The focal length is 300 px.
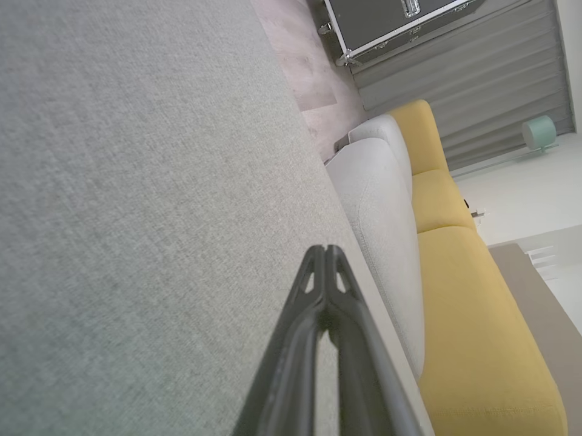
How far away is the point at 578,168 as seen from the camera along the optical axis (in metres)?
2.132

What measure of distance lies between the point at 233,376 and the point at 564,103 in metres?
4.106

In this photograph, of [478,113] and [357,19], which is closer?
[357,19]

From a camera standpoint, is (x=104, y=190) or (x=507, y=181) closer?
(x=104, y=190)

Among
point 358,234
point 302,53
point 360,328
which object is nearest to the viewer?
point 360,328

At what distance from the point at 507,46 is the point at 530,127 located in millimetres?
903

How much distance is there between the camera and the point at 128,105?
15.7 cm

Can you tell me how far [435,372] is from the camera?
2.635 feet

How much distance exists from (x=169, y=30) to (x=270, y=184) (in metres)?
0.122

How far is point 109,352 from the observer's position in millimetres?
118

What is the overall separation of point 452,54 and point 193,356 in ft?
12.336

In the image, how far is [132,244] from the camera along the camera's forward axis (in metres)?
0.137

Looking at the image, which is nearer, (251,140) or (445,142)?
(251,140)

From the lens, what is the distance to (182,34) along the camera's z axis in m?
0.212

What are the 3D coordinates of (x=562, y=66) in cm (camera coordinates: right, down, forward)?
(272.7, -154.1, 267.1)

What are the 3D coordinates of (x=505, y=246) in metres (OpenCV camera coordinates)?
(1.334, 0.177, 1.699)

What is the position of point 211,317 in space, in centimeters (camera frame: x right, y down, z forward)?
(-4.2, 5.3, 15.9)

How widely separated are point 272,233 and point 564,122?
4064 mm

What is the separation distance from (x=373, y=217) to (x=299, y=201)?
1.474ft

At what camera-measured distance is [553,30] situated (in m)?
2.593

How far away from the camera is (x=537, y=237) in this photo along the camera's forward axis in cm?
163.7

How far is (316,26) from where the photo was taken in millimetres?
2342

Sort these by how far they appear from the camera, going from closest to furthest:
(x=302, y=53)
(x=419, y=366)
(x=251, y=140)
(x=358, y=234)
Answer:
1. (x=251, y=140)
2. (x=358, y=234)
3. (x=419, y=366)
4. (x=302, y=53)
